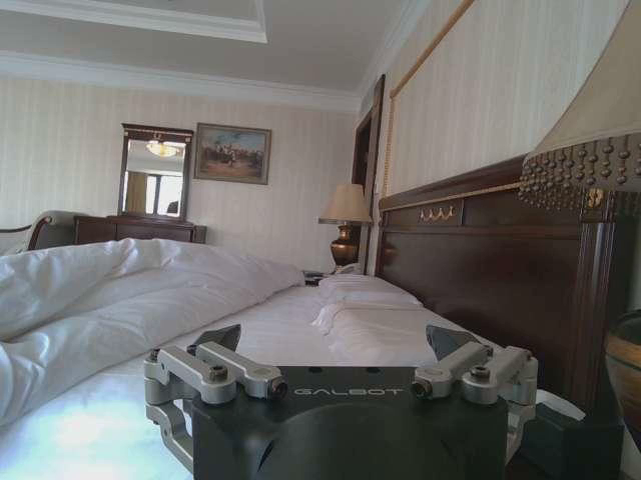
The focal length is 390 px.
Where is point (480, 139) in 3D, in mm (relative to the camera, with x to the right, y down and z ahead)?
(602, -378, 1420)

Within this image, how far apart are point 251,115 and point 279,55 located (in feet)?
2.825

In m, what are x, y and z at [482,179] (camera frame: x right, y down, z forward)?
(0.538, -0.205, 1.255)

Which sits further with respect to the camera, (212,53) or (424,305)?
(212,53)

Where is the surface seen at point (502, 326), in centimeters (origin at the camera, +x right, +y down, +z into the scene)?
(53.8, 24.0, 111.9)

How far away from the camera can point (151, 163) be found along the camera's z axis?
161.79 inches

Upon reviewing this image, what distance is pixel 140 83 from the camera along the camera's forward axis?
408.8 centimetres

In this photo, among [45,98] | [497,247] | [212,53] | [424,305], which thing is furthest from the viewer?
[45,98]

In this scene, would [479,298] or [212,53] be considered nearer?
[479,298]

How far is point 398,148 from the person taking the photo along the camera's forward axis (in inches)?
100.22

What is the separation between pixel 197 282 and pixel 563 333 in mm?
1079

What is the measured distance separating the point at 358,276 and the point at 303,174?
7.240 feet

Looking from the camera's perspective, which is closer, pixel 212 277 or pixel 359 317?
pixel 359 317

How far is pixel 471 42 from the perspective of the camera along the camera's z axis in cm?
157.0

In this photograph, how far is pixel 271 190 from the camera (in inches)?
167.16

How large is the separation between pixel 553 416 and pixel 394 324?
0.563 metres

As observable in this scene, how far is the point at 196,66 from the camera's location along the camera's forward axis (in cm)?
388.9

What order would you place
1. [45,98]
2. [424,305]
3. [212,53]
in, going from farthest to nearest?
[45,98] > [212,53] > [424,305]

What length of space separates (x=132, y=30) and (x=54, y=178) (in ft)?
5.999

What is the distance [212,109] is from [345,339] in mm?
3705

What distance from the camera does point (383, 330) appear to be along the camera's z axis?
41.48 inches

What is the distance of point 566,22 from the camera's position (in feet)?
3.306

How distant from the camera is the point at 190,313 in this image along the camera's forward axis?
121.5 cm
